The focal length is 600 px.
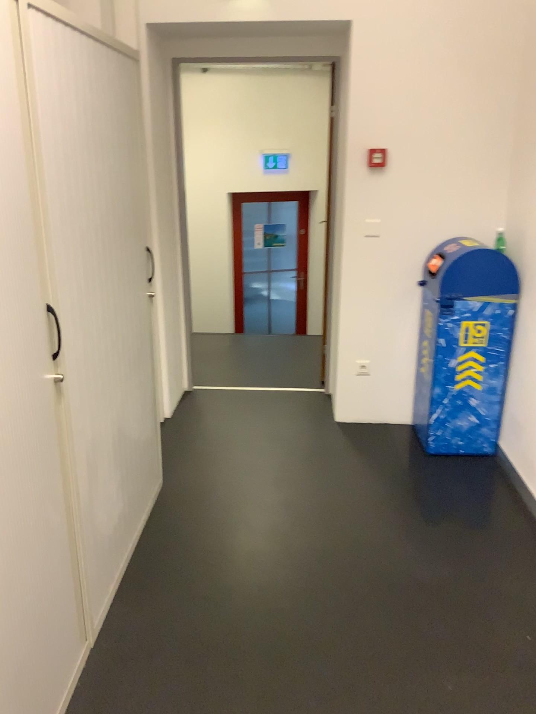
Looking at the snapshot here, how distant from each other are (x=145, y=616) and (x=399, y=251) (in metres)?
2.17

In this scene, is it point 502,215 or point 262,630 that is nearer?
point 262,630

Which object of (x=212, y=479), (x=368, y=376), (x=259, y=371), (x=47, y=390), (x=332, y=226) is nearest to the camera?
(x=47, y=390)

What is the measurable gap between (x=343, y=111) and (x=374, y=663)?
2.64m

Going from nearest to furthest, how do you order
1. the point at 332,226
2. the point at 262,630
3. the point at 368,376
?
1. the point at 262,630
2. the point at 368,376
3. the point at 332,226

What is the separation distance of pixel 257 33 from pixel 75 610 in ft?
9.29

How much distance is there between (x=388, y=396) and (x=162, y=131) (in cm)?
193

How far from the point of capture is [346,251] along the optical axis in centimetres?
325

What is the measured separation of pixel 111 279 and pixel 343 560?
1.39 m

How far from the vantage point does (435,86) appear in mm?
2943

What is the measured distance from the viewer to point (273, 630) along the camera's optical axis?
2.00 metres

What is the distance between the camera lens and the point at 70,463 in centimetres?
168

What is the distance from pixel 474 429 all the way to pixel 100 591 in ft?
6.58

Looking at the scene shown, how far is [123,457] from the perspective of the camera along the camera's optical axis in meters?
2.23

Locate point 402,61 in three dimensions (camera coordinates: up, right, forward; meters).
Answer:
(1.41, 0.66, 2.92)

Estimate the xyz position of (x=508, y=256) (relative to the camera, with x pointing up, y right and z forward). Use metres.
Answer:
(0.47, 1.22, 3.03)

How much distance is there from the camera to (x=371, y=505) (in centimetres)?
271

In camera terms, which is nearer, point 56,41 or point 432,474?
point 56,41

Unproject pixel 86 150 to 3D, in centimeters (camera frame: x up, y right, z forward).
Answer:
(58, -53, 176)

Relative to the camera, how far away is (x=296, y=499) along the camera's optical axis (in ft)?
9.03

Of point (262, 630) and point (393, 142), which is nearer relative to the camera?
point (262, 630)

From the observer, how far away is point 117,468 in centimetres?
217

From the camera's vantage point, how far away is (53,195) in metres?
1.52
